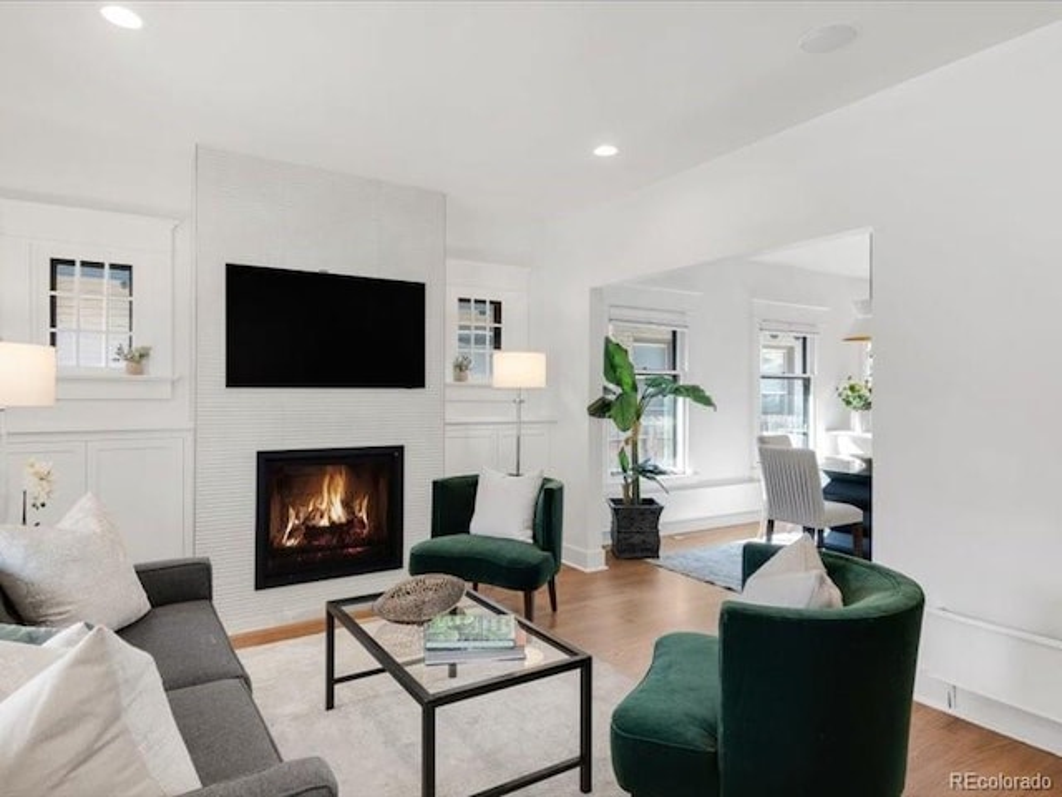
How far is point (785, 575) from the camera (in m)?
1.886
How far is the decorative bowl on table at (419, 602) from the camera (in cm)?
263.7
